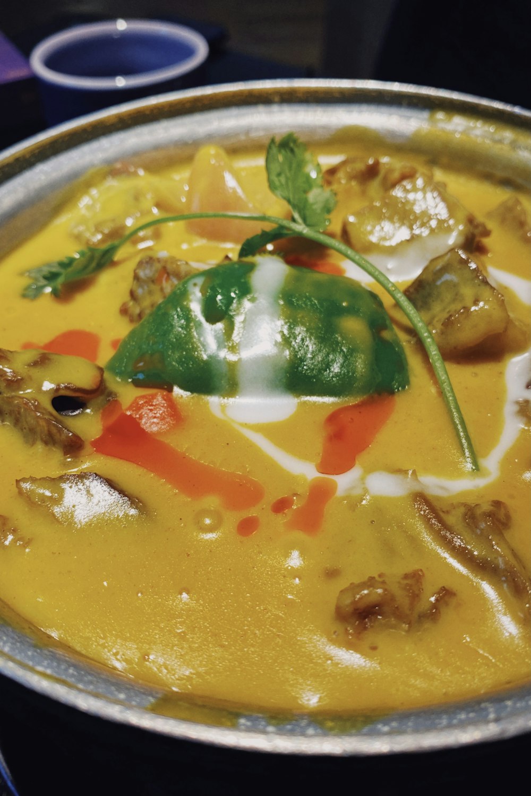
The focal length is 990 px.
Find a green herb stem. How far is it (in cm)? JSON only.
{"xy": [282, 228], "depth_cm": 30.3}
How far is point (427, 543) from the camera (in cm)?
24.4
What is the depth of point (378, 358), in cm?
27.6
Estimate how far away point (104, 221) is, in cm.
34.5
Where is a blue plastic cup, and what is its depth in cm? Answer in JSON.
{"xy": [114, 63], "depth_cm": 40.4}
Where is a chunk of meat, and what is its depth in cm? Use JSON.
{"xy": [411, 218], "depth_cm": 31.9}
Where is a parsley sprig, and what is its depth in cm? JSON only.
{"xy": [302, 222], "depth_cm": 31.2}
